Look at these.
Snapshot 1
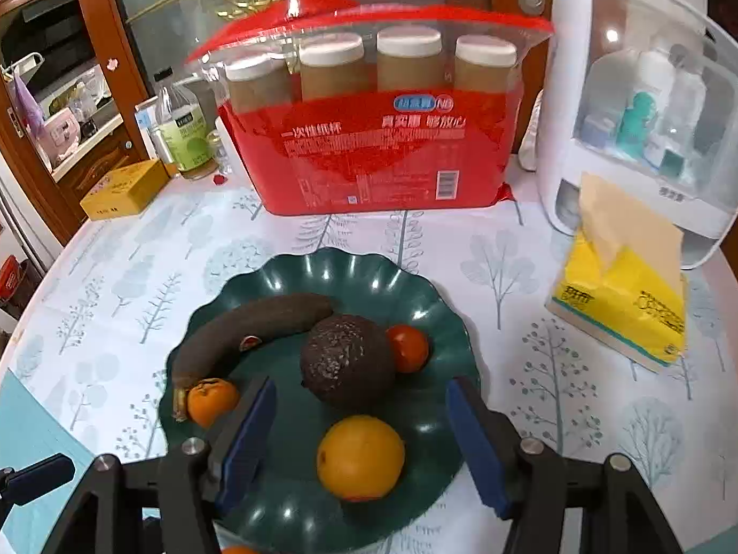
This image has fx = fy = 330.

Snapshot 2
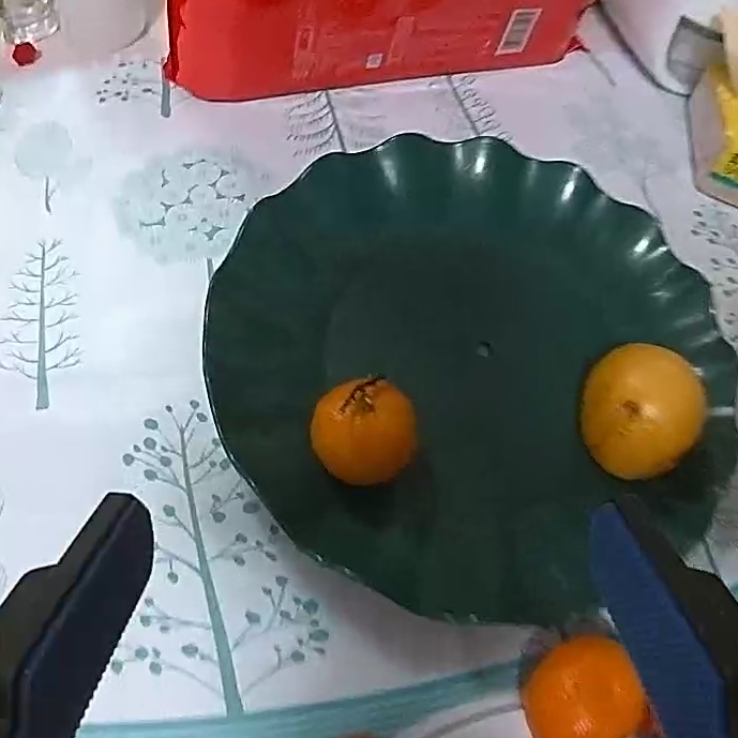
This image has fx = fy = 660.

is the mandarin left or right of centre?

Right

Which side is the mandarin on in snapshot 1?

Left

